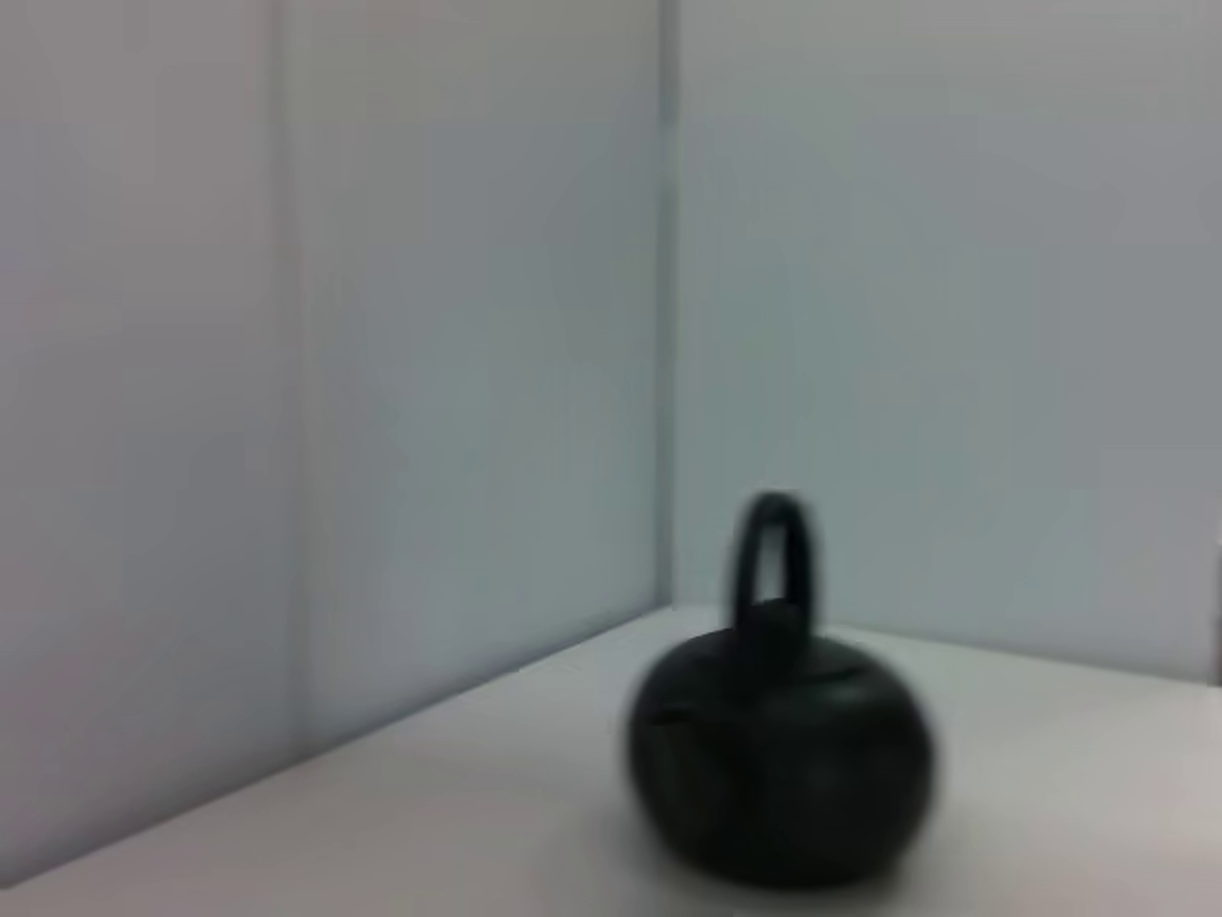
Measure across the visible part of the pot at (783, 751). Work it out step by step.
Real size ≈ 11.2 cm
Edges: (637, 795), (870, 656)
Size in pixels = √((870 - 637)² + (795 - 656)²) = 271 px
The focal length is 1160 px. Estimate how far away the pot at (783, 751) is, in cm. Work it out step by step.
Distance from the camera = focal length × real size / size in pixels = 1160 × 11.2 / 271 = 47.9 cm
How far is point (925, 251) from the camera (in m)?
0.801
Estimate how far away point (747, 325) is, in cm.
87.1
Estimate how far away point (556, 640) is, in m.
0.795
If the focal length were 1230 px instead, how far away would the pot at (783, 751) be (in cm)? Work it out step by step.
Distance from the camera = focal length × real size / size in pixels = 1230 × 11.2 / 271 = 50.8 cm
